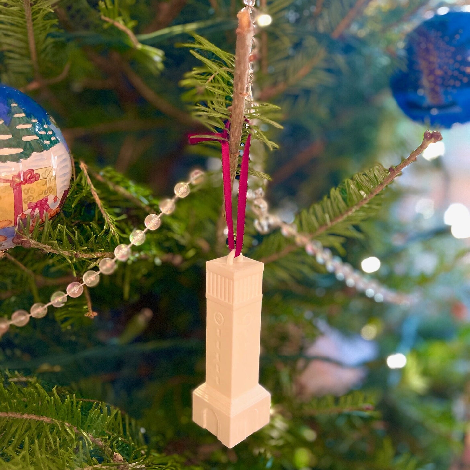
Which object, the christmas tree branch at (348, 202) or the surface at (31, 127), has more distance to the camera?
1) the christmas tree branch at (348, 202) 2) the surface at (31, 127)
1) the christmas tree branch at (348, 202)
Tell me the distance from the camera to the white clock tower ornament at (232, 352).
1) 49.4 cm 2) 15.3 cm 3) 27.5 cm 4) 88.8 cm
3) 27.5 cm
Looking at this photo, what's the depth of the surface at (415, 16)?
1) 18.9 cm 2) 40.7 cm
2) 40.7 cm
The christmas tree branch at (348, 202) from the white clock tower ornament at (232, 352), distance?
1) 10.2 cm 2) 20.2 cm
1) 10.2 cm
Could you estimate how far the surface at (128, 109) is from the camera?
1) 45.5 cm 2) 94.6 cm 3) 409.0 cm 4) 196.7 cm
1) 45.5 cm
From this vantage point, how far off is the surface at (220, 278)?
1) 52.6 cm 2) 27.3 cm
2) 27.3 cm
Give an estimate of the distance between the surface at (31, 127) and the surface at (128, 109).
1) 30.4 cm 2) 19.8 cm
2) 19.8 cm
